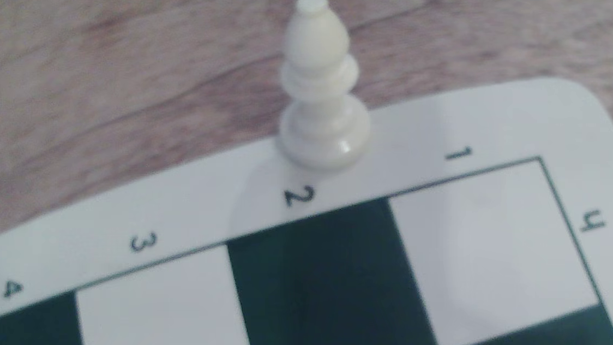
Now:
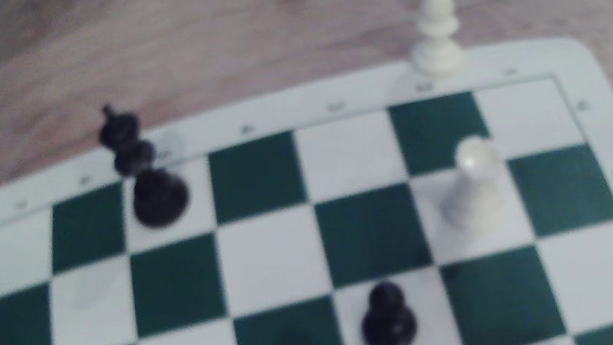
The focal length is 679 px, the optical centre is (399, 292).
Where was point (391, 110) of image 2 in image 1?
[236, 246]
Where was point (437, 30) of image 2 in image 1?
[317, 90]
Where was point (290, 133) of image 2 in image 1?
[72, 297]
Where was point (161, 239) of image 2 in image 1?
out of view
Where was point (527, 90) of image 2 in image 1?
[492, 191]
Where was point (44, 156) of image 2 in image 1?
out of view
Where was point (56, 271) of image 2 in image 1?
out of view
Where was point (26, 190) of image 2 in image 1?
out of view
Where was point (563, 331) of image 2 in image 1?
out of view
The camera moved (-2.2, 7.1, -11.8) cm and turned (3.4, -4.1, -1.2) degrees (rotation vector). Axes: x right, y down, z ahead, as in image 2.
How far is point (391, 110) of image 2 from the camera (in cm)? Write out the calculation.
Match in image 1: (236, 246)
Lens distortion: too large to triangulate
Estimated depth ≈ 26.4 cm
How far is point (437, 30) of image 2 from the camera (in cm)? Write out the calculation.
Match in image 1: (317, 90)
Lens distortion: too large to triangulate
Estimated depth ≈ 25.0 cm
